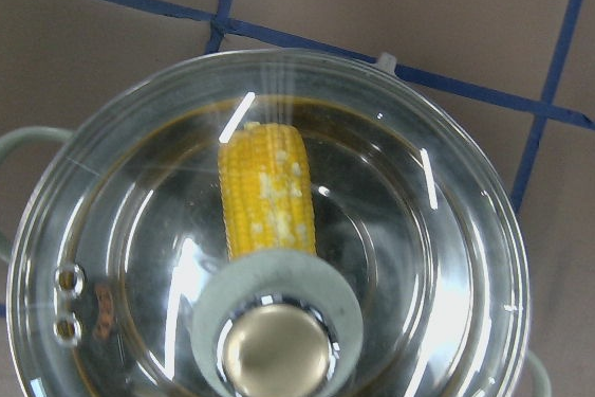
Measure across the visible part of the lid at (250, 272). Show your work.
Actual size: about 23.6 cm
Edge pixels: (10, 272), (526, 272)
Size in pixels = 526 - 10 = 516 px
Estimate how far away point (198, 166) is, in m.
0.292
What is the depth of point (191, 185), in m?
0.304
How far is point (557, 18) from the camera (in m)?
0.347
